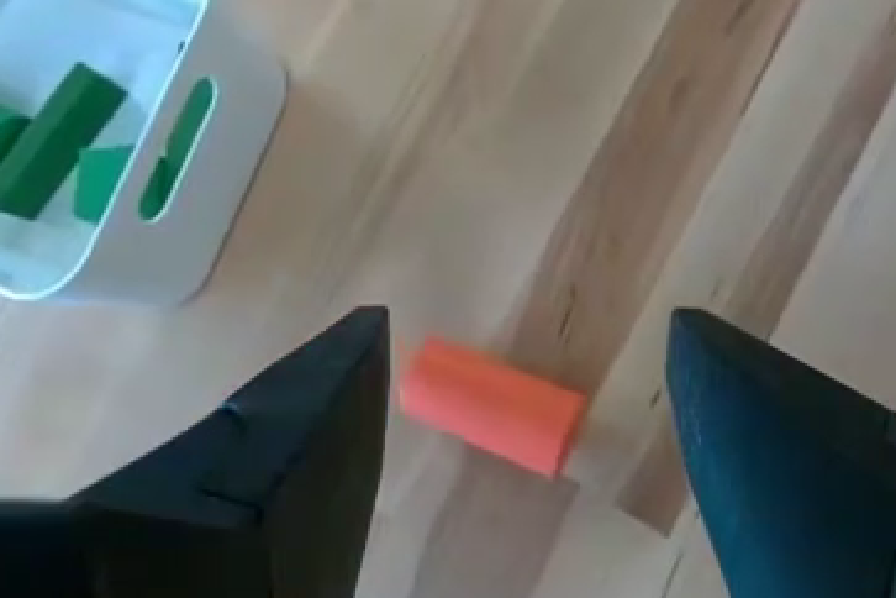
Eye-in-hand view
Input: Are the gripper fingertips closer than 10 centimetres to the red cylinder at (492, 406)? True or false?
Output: false
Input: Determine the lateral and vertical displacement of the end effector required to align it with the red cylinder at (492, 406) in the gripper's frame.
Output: 0.3 centimetres left / 10.3 centimetres down
